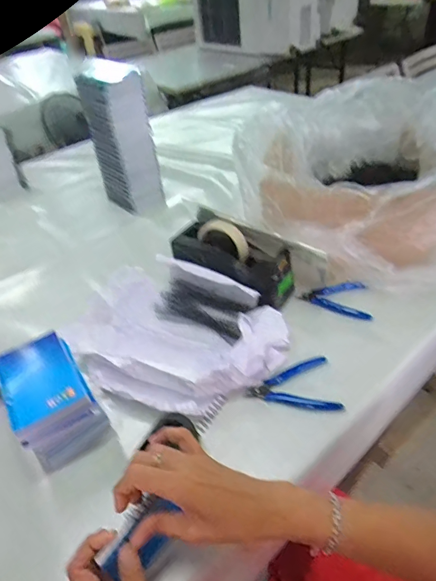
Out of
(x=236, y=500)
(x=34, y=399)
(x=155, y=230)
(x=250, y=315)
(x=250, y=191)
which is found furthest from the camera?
(x=155, y=230)

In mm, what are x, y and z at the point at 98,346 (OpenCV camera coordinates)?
(-176, 83, 600)

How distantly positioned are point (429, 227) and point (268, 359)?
0.29m

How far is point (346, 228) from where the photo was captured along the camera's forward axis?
1.919 feet

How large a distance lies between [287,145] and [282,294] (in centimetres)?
24.6

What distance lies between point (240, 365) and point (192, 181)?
613 mm

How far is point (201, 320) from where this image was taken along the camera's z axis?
2.137 ft

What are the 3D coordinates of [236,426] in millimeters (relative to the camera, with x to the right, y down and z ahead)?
(23, 174, 521)

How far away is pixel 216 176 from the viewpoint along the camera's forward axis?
3.303 feet

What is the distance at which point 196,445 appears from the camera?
395 millimetres

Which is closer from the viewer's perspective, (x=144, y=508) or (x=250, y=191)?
(x=144, y=508)

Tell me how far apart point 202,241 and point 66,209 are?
52.4cm

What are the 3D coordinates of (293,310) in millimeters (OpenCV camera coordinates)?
(119, 32, 647)

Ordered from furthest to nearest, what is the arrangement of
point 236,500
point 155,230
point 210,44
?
point 210,44 > point 155,230 > point 236,500

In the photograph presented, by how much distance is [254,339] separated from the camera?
560 millimetres

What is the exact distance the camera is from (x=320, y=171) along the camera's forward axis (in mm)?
794

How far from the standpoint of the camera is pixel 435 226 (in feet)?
1.83

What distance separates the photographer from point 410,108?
2.280 ft

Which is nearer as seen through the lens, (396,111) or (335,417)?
(335,417)

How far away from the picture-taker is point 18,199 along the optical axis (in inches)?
41.36

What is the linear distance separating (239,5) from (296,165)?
2056mm

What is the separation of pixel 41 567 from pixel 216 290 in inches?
16.47
